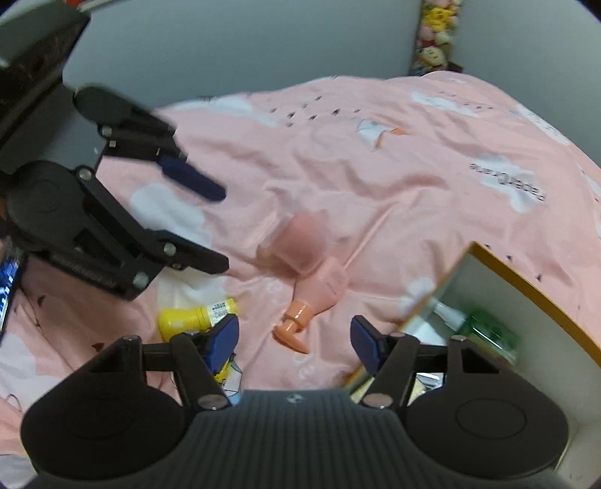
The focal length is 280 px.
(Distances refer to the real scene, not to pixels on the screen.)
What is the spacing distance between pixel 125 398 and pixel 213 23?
135.4 cm

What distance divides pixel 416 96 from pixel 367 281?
1.832 feet

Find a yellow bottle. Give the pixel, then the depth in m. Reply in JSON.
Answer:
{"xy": [195, 318], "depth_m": 0.266}

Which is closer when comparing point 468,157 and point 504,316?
point 504,316

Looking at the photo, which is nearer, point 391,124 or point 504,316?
point 504,316

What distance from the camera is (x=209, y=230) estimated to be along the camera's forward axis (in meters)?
0.29

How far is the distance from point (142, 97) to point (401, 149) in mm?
1124

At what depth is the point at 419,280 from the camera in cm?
30.2

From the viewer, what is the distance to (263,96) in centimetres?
53.7

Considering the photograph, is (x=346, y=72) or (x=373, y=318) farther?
(x=346, y=72)

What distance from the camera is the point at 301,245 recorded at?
0.960 feet

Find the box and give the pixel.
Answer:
[539, 297]

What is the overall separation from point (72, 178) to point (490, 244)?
44.8cm

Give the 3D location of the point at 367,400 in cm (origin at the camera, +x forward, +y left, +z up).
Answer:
(5.8, -1.7, -3.4)

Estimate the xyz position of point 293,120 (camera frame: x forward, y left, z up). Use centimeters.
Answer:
(46.1, 0.5, 23.5)

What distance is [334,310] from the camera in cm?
29.5

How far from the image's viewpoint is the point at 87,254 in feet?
0.35

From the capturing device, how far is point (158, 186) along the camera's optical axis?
276mm

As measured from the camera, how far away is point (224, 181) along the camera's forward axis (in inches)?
12.11
